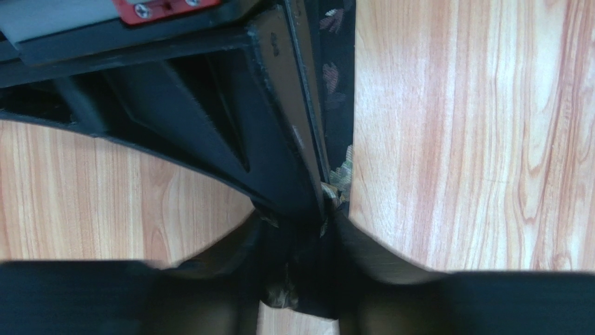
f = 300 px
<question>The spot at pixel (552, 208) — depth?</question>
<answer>146 mm.</answer>
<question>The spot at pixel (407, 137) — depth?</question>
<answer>147 mm.</answer>
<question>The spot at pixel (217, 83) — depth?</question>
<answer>78 mm.</answer>
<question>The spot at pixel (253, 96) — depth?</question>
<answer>76 mm.</answer>
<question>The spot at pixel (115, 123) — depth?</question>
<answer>85 mm.</answer>
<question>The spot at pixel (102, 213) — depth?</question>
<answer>164 mm.</answer>
